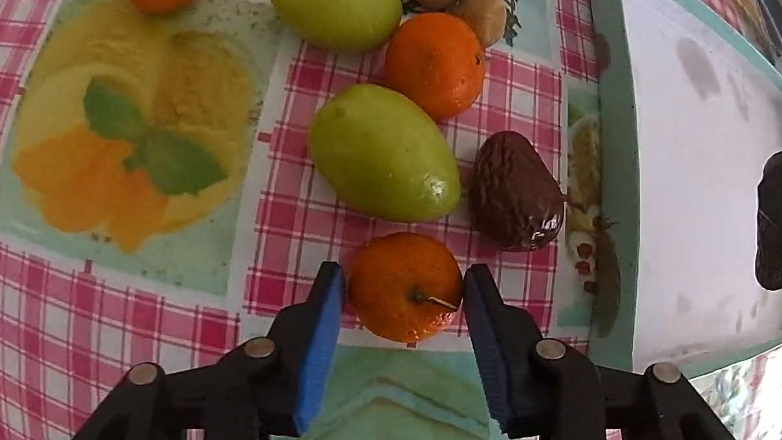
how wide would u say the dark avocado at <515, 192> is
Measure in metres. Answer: 0.034 metres.
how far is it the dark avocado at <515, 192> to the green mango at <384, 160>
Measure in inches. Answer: 1.9 inches.
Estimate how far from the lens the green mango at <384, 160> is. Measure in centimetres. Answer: 11.5 centimetres.
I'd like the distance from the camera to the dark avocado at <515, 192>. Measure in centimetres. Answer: 13.1 centimetres.
